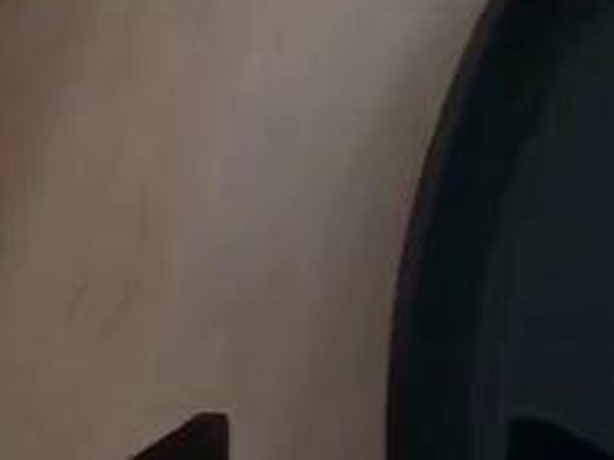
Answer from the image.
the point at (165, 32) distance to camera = 14.1 cm.
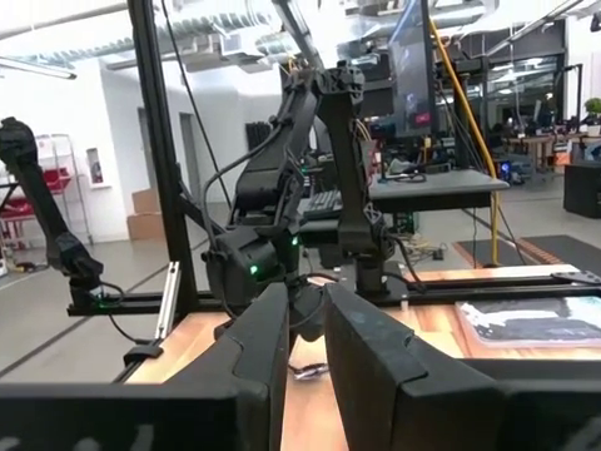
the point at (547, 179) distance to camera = 548.5 cm.
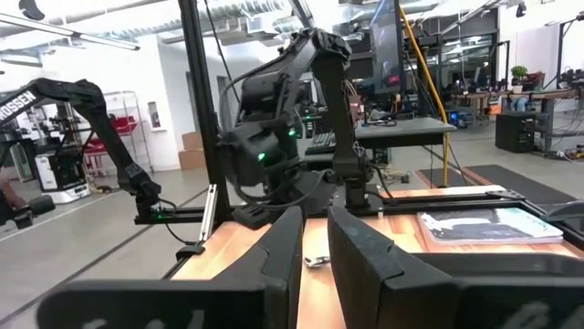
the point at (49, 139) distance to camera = 454.2 cm.
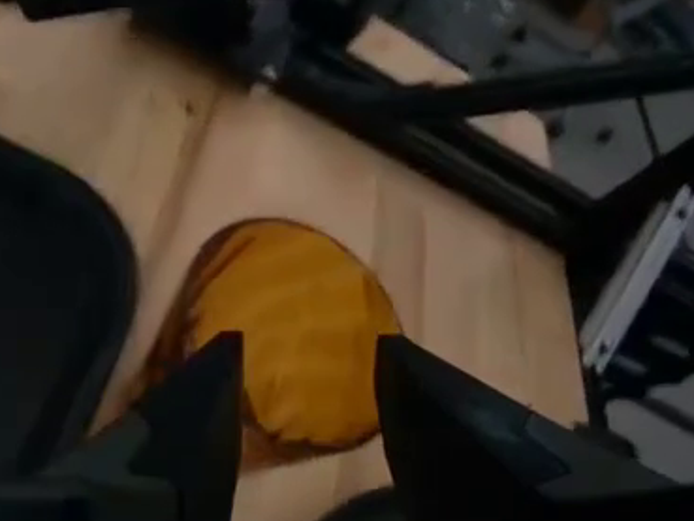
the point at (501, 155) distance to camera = 52.1 cm.
